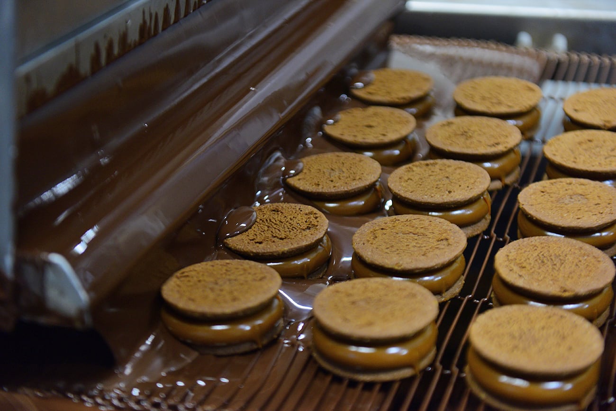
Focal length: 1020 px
What width must the gripper clear to close on the cookie sandwich seen at 375,329? ~5.9 centimeters
The caramel filling layer seen at 375,351 is how far from the brown biscuit seen at 536,340? ~7.5 centimeters
Distance of the brown biscuit seen at 536,340 from the lens? ~47.1 centimeters
How big is the caramel filling layer seen at 375,351 along its longest side? ~5.7 centimeters
I'm curious how long the brown biscuit seen at 536,340 is. ~6.3 centimeters
